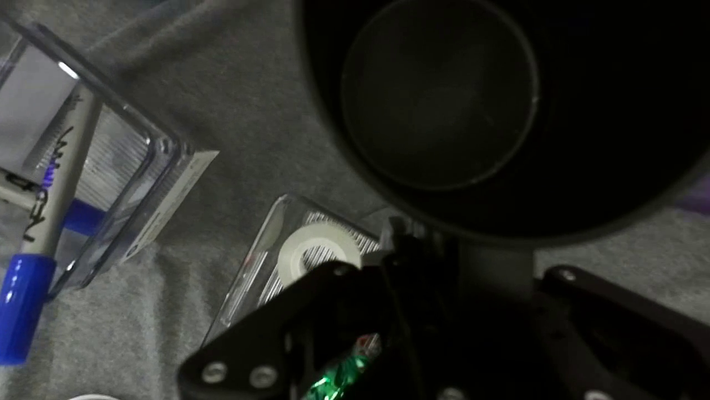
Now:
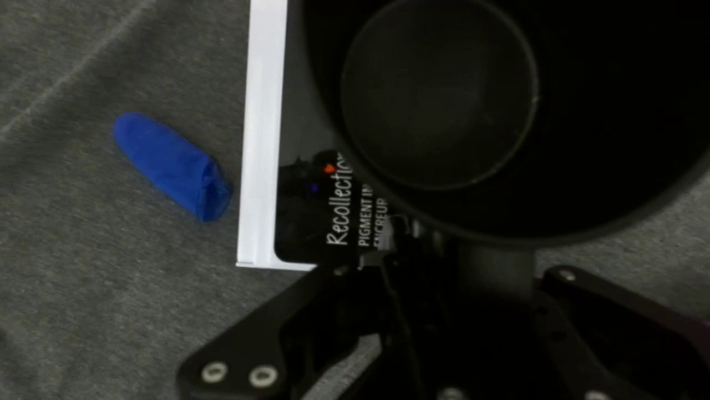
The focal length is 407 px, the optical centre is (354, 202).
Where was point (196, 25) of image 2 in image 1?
out of view
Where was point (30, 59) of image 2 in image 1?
out of view
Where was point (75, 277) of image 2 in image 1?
[274, 103]
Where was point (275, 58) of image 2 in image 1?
out of view
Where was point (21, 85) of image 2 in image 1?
out of view
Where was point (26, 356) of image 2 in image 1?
[235, 160]
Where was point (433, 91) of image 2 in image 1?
moved
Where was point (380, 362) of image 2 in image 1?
on the gripper
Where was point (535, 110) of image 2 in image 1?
moved
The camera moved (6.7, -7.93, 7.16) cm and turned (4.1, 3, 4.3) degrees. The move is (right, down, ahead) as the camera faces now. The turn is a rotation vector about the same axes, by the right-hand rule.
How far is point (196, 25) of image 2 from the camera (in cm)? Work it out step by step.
Same point in image 1: out of view, so can't triangulate
Depth ≈ 19.5 cm
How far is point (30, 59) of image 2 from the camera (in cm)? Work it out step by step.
Same point in image 1: out of view, so can't triangulate
Depth ≈ 19.6 cm
